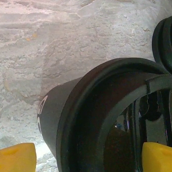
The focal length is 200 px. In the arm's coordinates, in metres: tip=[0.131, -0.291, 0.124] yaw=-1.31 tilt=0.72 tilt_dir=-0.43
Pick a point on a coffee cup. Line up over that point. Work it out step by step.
Coffee cup: pixel (123, 124)
Spot straight below the gripper: (88, 154)
Gap right in the picture ≈ 0.012 m
Gap up in the picture ≈ 0.014 m
Picture right, in the arm's axes = (cos(yaw), sin(yaw)) = (cos(-1.31), sin(-1.31)) = (0.258, -0.966)
Picture up, in the arm's axes = (-sin(yaw), cos(yaw)) = (0.966, 0.258)
Move = gap right × picture right + gap up × picture up = 0.012 × (0.258, -0.966) + 0.014 × (0.966, 0.258) = (0.017, -0.008) m
Target = tip + move = (0.131, -0.291) + (0.017, -0.008) = (0.148, -0.299) m
Distance to move = √(0.017² + (-0.008)²) = 0.019 m
Lined up before moving (within 0.02 m)? 0.019 < 0.02, so yes
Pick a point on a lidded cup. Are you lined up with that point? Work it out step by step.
Lidded cup: pixel (93, 119)
Spot straight below the gripper: (88, 154)
Gap right in the picture ≈ -0.003 m
Gap up in the picture ≈ 0.017 m
Picture right, in the arm's axes = (cos(yaw), sin(yaw)) = (cos(-1.31), sin(-1.31)) = (0.258, -0.966)
Picture up, in the arm's axes = (-sin(yaw), cos(yaw)) = (0.966, 0.258)
Move = gap right × picture right + gap up × picture up = -0.003 × (0.258, -0.966) + 0.017 × (0.966, 0.258) = (0.016, 0.007) m
Target = tip + move = (0.131, -0.291) + (0.016, 0.007) = (0.147, -0.284) m
Distance to move = √(0.016² + 0.007²) = 0.017 m
Lined up (within 0.02 m)? 0.017 < 0.02, so yes
